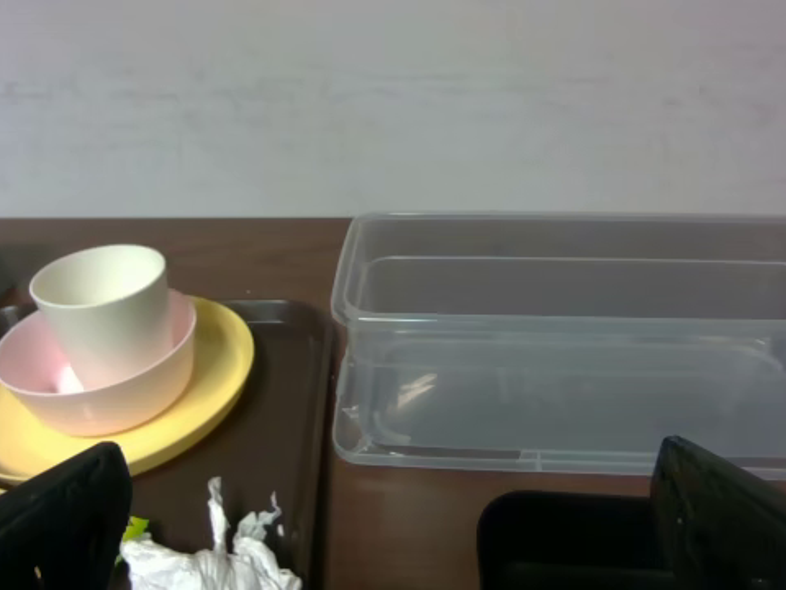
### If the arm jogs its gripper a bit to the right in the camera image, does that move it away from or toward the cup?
away from

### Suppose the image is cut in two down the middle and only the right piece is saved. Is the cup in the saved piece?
no

